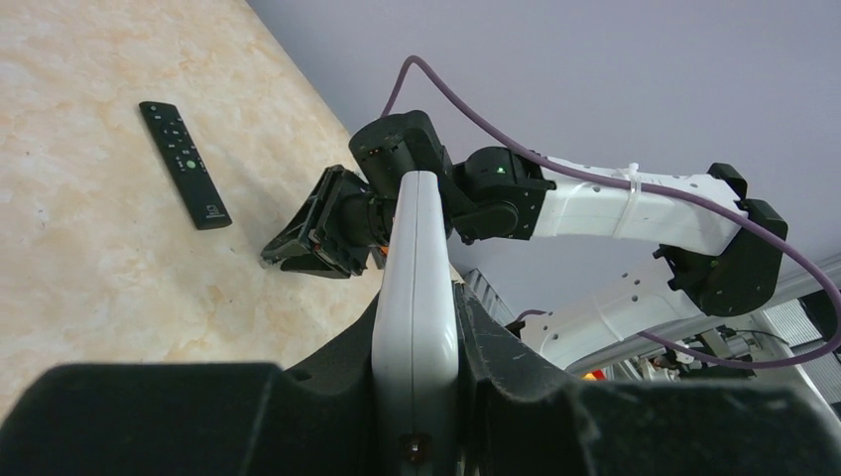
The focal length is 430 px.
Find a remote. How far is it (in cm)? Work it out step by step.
Pixel: (165, 123)
Opposite edges: (168, 171), (200, 156)
Size in the image = √((200 − 168)² + (171 − 156)²) = 35 px
Real size ≈ 3.7 cm
Depth = focal length × real size ÷ size in the image = 430 × 3.7 ÷ 35 = 45.5 cm
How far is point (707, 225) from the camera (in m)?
0.374
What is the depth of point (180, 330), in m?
0.372
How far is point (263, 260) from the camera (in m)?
0.481
